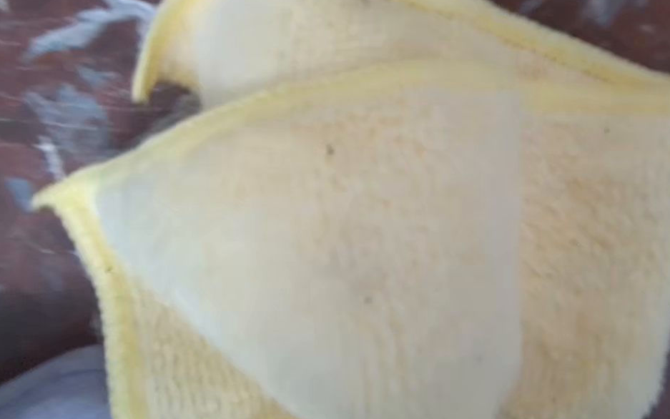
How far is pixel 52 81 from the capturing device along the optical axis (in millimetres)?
124

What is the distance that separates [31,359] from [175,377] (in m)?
0.06

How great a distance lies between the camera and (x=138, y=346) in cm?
11.3

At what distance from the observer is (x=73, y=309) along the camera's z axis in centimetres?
14.4

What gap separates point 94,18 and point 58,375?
0.08 m

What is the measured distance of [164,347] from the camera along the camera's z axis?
0.11 metres

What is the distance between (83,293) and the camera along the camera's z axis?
0.14 m

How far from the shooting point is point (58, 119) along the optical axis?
12.7 centimetres

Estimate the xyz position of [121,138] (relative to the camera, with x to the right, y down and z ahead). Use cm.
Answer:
(-4.8, -1.6, 12.5)

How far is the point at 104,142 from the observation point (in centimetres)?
12.7

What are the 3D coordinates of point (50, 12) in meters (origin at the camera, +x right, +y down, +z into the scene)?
(-0.061, -0.041, 0.119)

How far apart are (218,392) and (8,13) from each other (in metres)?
0.09

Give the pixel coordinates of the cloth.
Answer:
(373, 259)

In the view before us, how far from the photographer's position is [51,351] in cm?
15.0

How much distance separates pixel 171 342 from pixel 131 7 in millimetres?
68
